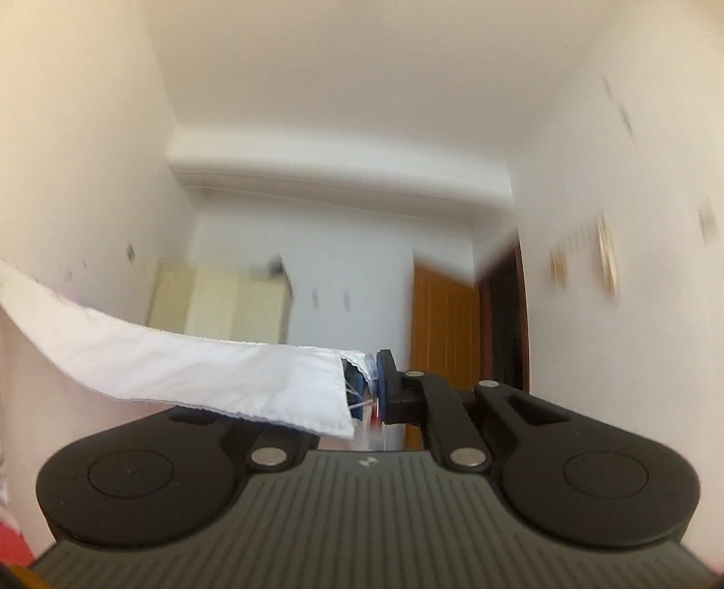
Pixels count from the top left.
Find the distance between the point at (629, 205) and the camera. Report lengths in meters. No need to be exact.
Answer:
Around 1.16 m.
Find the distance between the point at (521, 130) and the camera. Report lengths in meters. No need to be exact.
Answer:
Around 2.11 m.
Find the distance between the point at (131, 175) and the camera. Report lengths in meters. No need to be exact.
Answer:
Around 1.80 m.
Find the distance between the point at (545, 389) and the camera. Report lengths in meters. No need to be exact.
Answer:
Around 1.68 m.
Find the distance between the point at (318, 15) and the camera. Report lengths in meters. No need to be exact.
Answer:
Around 1.44 m.
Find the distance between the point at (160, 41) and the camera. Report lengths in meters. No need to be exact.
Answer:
Around 1.48 m.
